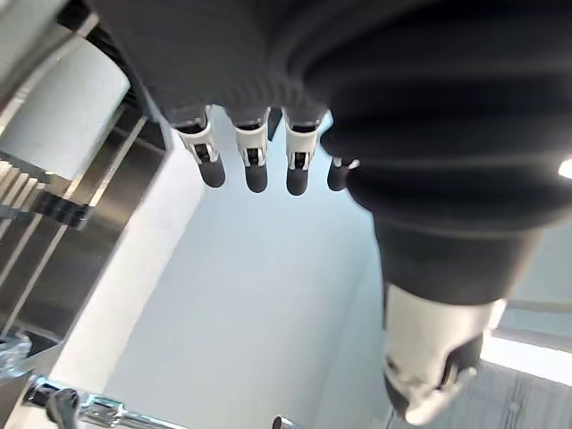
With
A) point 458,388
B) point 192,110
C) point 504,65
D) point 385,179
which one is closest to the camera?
point 504,65

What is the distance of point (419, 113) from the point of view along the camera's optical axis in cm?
6.3

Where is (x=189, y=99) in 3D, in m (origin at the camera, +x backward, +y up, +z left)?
(-0.087, 0.039, 0.034)

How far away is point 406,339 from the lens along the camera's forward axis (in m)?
0.12

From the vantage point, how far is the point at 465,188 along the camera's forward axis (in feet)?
0.22

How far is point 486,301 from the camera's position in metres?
0.09

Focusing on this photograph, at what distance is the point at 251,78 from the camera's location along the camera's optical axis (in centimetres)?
7.5

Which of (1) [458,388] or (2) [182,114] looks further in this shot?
(1) [458,388]

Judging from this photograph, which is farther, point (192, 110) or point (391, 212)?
point (192, 110)

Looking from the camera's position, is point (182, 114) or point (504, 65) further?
point (182, 114)

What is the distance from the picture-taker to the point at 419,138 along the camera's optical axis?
0.210 ft

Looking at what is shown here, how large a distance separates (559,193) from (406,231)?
0.114ft

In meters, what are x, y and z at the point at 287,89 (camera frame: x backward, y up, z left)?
(-0.078, 0.038, 0.002)

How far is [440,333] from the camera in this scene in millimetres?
111

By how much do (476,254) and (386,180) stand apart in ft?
0.13

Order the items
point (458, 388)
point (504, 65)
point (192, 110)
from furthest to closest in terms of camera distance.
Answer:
point (458, 388)
point (192, 110)
point (504, 65)

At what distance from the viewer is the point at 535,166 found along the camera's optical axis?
0.07 m

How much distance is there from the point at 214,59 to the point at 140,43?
0.02 m

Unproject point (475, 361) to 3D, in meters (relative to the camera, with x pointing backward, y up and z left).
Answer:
(-0.106, -0.055, -0.071)

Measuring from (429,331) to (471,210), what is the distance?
0.230 ft

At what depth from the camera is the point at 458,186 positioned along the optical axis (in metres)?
0.07

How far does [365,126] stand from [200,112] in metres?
0.07
